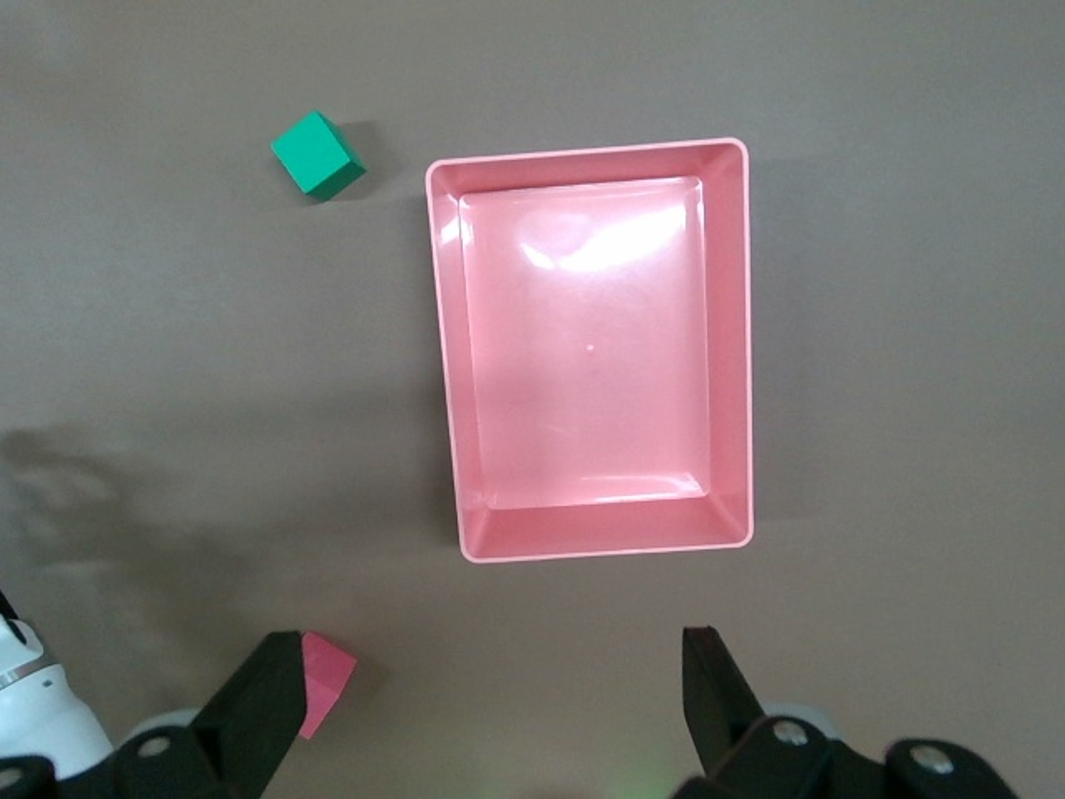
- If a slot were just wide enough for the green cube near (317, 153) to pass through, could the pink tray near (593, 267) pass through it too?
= no
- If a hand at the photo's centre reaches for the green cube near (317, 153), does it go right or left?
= left
